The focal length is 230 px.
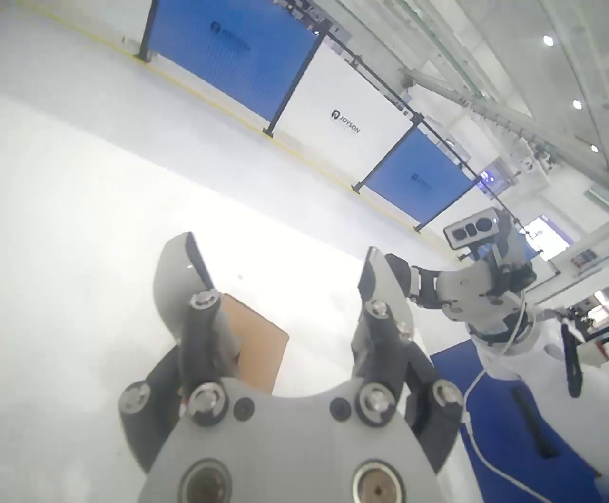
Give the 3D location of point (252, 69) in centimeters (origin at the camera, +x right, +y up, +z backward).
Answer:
(-44.9, 190.6, -230.9)

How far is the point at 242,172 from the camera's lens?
1919mm

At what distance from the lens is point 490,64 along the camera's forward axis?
4675 millimetres

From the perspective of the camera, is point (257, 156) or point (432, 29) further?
point (432, 29)

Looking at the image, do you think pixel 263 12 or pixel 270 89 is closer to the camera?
pixel 263 12

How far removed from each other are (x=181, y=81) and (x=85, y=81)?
110.8cm

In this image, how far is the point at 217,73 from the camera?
2.331 metres

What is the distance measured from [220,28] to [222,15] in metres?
0.109

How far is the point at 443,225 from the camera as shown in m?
3.751

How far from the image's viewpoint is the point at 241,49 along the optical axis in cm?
218.3

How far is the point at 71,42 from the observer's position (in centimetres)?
169.5

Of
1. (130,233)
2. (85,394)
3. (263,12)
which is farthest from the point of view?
(263,12)

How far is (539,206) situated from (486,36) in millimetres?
3987

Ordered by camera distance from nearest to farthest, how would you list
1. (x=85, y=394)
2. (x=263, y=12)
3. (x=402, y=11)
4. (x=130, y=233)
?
1. (x=85, y=394)
2. (x=130, y=233)
3. (x=263, y=12)
4. (x=402, y=11)

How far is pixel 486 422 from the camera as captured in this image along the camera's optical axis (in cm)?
45.5

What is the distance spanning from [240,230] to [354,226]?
2.230 m

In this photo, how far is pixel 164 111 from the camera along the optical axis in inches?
72.17

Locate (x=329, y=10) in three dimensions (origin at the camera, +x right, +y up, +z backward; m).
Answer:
(0.677, 4.838, -4.251)

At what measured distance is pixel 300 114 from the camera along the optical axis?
2.620 meters

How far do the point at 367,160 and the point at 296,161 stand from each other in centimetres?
99.8

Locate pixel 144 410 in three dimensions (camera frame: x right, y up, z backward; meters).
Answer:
(-0.047, -0.049, -0.067)

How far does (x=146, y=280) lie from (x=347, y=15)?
644.0cm

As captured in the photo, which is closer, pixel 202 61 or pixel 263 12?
pixel 263 12
